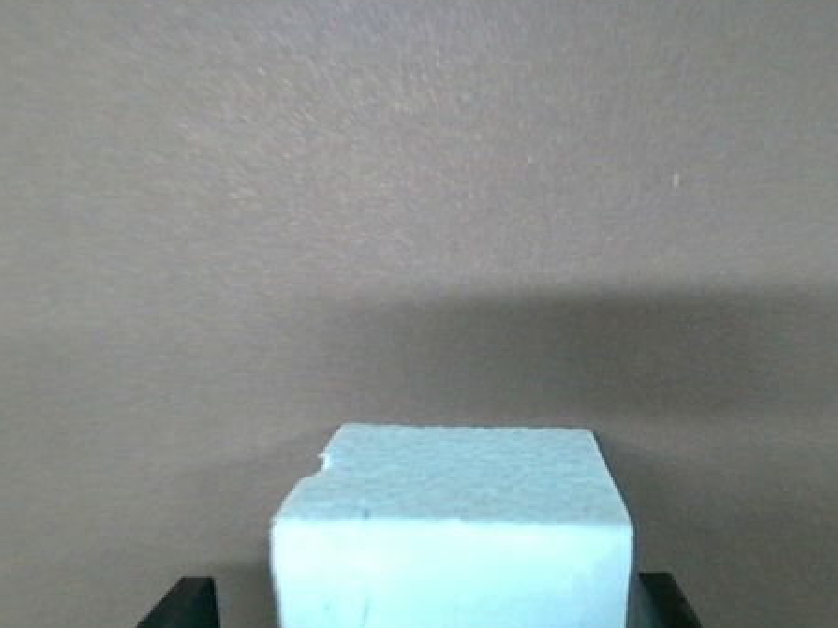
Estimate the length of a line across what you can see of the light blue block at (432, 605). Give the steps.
Actual span ≈ 5.4 cm
Edges: (279, 605), (624, 605)
Span in pixels = 624 - 279 = 345 px
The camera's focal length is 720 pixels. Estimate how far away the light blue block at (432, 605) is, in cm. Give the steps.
Distance = focal length * actual span / span in pixels = 720 * 5.4 / 345 = 11.3 cm
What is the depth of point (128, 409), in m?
0.17
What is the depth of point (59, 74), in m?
0.15
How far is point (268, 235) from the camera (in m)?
0.16
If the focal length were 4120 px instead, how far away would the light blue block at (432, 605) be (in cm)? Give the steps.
Distance = focal length * actual span / span in pixels = 4120 * 5.4 / 345 = 64.5 cm
